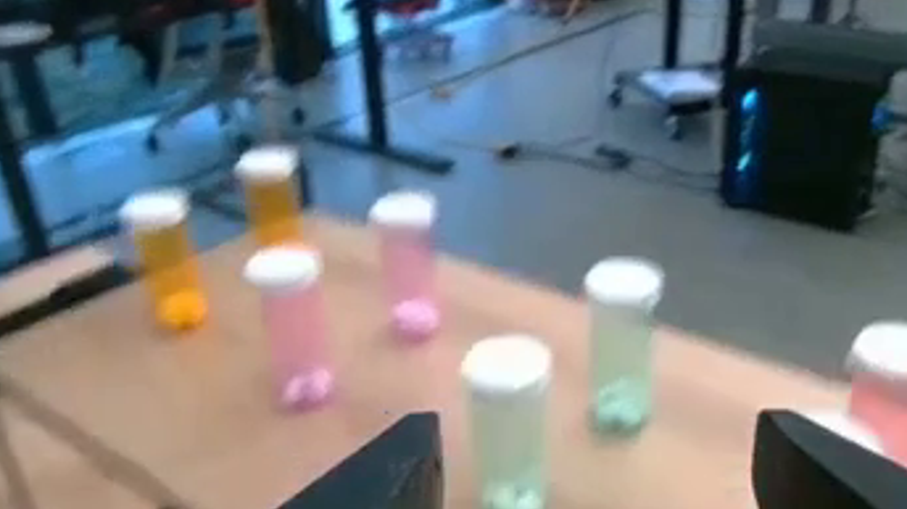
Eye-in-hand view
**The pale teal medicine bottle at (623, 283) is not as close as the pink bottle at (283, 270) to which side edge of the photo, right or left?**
Left

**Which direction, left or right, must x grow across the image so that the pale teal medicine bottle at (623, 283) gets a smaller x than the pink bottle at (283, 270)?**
Left

